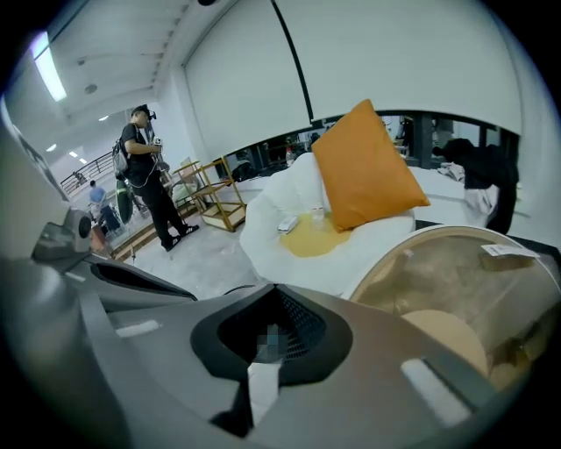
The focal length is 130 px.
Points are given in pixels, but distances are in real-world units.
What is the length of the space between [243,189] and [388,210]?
142.9 cm

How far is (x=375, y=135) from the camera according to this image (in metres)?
0.38

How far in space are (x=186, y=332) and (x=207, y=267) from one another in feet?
3.51

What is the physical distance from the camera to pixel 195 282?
2.670 feet

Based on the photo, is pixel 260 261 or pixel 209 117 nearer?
pixel 260 261

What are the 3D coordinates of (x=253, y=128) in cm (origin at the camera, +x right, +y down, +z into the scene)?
(-25.2, -97.2, 121.6)

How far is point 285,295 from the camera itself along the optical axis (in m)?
0.09

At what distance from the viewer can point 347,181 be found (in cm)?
50.0

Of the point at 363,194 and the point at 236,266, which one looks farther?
the point at 236,266

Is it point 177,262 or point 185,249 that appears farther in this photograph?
point 185,249

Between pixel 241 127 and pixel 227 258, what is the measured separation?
4.521 feet

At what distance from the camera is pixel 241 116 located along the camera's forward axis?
1198 millimetres

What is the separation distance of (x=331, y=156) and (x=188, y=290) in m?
1.18

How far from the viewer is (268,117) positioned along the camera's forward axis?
41.58 inches

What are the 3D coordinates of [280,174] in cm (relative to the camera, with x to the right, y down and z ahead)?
(1.4, -32.0, 88.5)

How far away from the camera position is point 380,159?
1.225 ft

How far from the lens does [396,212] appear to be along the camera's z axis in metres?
0.39

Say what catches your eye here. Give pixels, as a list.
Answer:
- light wooden rack (210, 198)
